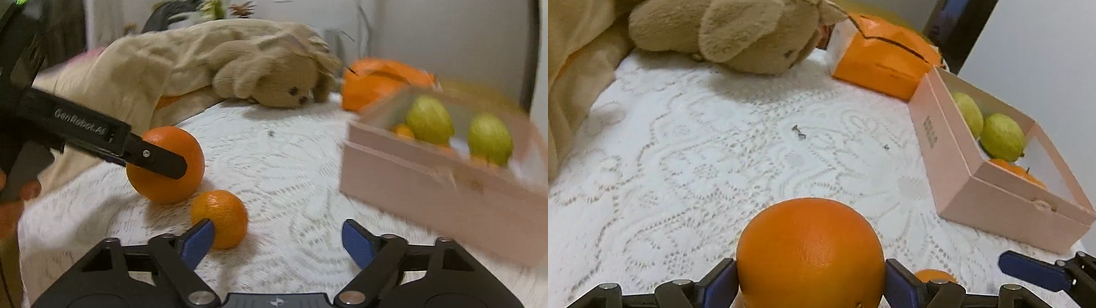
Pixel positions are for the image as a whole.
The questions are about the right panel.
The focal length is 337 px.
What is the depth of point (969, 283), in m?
0.233
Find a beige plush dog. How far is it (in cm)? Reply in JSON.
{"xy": [735, 27], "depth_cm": 26.8}
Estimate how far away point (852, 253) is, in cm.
12.3
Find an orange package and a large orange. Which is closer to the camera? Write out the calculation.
Orange package: pixel (878, 58), depth: about 38.5 cm
Large orange: pixel (809, 269), depth: about 11.8 cm
Comparison: 11.8 < 38.5
Closer to the camera: large orange
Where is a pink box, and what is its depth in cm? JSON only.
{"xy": [955, 166], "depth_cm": 27.1}
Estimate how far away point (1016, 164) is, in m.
0.429
